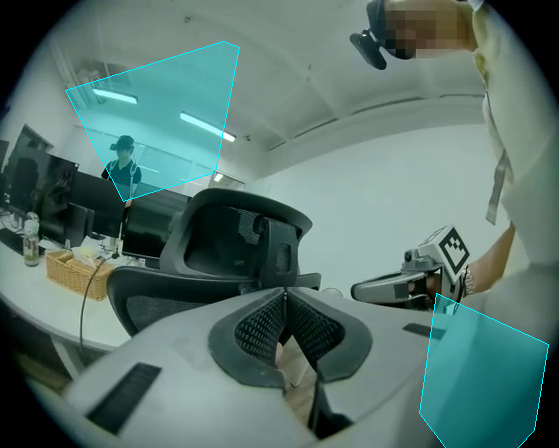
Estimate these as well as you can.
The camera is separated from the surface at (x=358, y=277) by 1.2m.
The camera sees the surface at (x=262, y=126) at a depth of 2.8m.
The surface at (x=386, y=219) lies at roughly 1.2m from the camera.
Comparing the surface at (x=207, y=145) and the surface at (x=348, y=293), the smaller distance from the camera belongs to the surface at (x=348, y=293).
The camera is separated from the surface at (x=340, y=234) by 1.5m.
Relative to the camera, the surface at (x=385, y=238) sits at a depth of 1.1m.
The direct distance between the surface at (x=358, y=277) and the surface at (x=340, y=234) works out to 0.5m.
